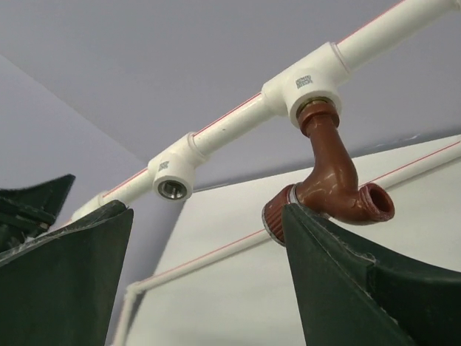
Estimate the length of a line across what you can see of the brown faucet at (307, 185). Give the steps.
Real size ≈ 6.8 cm
Edges: (262, 214), (350, 159)
Size in pixels = sqrt((350 - 262)^2 + (214 - 159)^2) = 104 px
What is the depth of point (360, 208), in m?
0.163
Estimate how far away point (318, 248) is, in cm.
10.1
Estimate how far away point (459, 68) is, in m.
0.471
